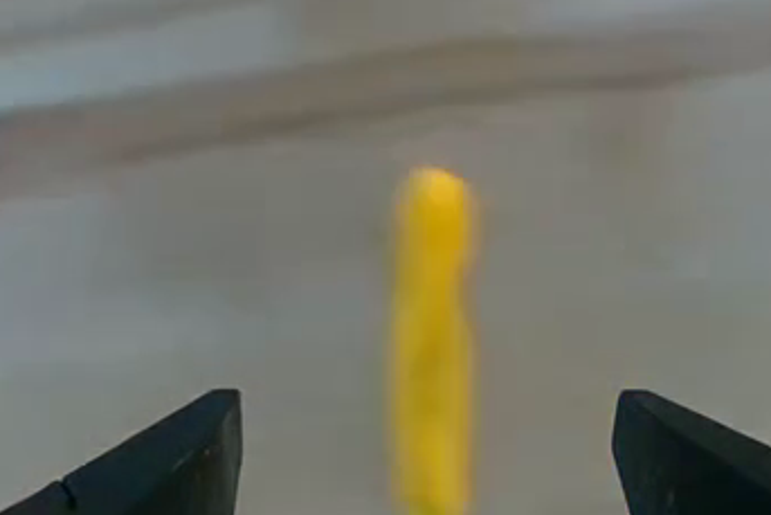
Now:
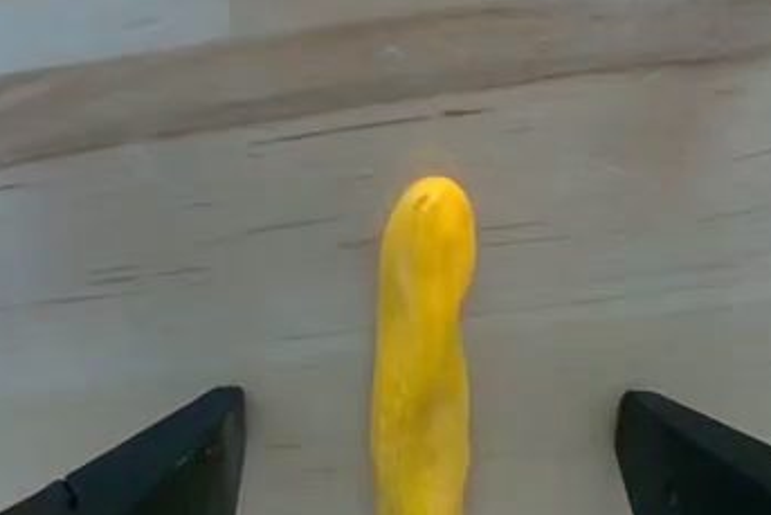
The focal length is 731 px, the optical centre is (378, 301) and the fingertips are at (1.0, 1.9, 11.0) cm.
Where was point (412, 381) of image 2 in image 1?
[419, 343]
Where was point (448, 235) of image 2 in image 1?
[449, 217]
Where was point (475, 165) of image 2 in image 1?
[474, 162]
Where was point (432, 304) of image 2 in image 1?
[435, 276]
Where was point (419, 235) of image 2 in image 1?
[424, 218]
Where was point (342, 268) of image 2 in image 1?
[363, 246]
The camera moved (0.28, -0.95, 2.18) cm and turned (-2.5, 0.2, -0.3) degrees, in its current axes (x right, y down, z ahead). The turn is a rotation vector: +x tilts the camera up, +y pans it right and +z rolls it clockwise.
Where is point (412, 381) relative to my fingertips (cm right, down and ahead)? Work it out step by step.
In image 1: (419, 343)
Lens distortion: small
Without the rotation = (419, 343) rotated by (2.5, -0.2, 0.3) degrees = (416, 311)
Disparity in y = 311 - 381 = -70 px
Pixels from centre = 311 - 301 = 10 px
Depth = (focal length × move down - pixels from centre × move ahead) / disparity = (731 × (-0.95) - 10 × 2.18) / (-70) = (-694.45 - 21.8) / (-70) = -716.25 / (-70) = 10.2 cm
Right of the camera = (x - centre x) × depth / focal length = (412 - 378) × 10.2 / 731 = 0.5 cm
Down from the camera = (y - centre y) × depth / focal length = (381 - 301) × 10.2 / 731 = 1.1 cm
Offset = (right, down, depth) - fingertips = (0.5, 1.1, 10.2) - (1.0, 1.9, 11.0) = (-0.5, -0.8, -0.8) cm
Between the fingers? maybe
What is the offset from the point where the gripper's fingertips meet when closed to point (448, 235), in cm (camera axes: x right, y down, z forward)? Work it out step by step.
In image 1: (449, 217)
Lens distortion: small
Without the rotation = (449, 217) rotated by (2.5, -0.2, 0.3) degrees = (447, 185)
Disparity in y = 185 - 235 = -50 px
Pixels from centre = 185 - 301 = -116 px
Depth = (focal length × move down - pixels from centre × move ahead) / disparity = (731 × (-0.95) - (-116) × 2.18) / (-50) = (-694.45 - (-252.88)) / (-50) = -441.57 / (-50) = 8.8 cm
Right of the camera = (x - centre x) × depth / focal length = (448 - 378) × 8.8 / 731 = 0.8 cm
Down from the camera = (y - centre y) × depth / focal length = (235 - 301) × 8.8 / 731 = -0.8 cm
Offset = (right, down, depth) - fingertips = (0.8, -0.8, 8.8) - (1.0, 1.9, 11.0) = (-0.2, -2.7, -2.2) cm
Between the fingers? no
